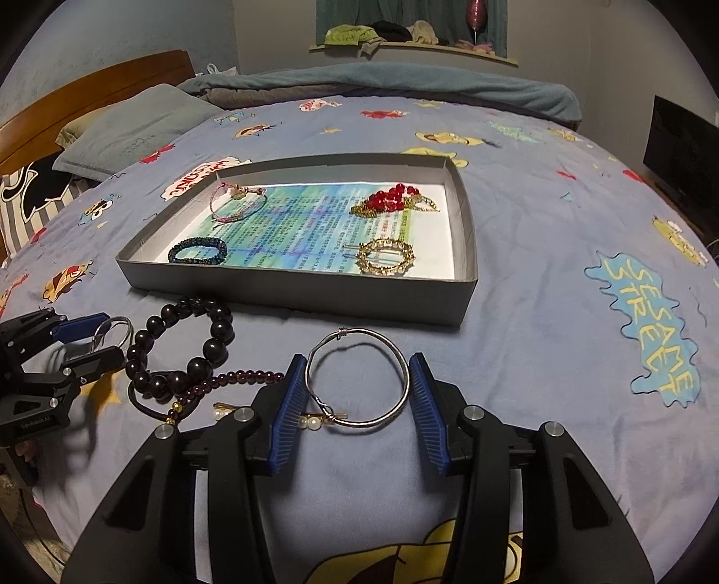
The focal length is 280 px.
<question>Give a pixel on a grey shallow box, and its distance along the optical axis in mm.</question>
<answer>(x=296, y=294), 155 mm</answer>
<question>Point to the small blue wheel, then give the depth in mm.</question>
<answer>I can't tell, because I don't see any small blue wheel.</answer>
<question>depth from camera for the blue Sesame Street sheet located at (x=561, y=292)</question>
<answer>About 157 mm</answer>
